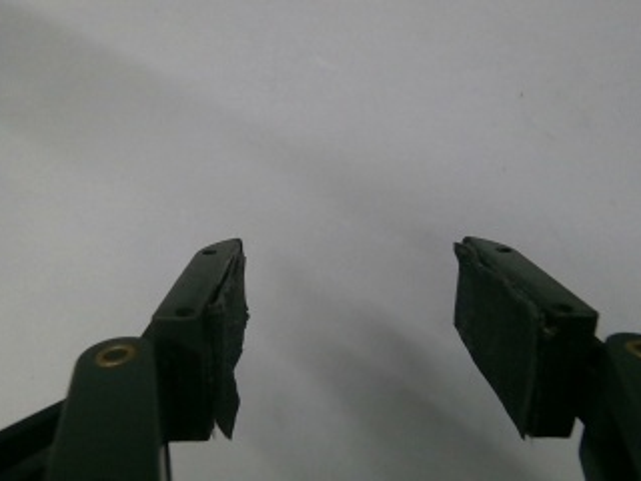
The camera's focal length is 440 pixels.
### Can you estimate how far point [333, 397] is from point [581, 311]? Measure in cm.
7.4 centimetres

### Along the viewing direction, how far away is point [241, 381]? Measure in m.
0.125 metres

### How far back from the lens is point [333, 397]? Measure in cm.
12.3 centimetres

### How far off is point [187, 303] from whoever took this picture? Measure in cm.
7.1 centimetres

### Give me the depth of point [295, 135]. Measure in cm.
16.1 centimetres

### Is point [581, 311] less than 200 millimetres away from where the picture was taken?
yes

